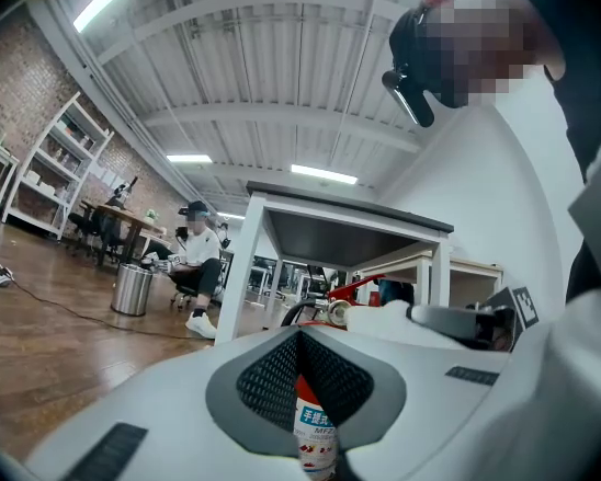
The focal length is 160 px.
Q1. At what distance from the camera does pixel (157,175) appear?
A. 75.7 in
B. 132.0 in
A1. B

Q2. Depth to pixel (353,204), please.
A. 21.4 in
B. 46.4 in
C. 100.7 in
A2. A

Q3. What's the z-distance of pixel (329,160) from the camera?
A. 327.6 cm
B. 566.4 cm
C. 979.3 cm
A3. A

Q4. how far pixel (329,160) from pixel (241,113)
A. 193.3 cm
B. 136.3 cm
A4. A

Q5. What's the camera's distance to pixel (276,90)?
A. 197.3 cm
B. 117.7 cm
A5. A

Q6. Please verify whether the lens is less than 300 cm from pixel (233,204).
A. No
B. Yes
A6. A

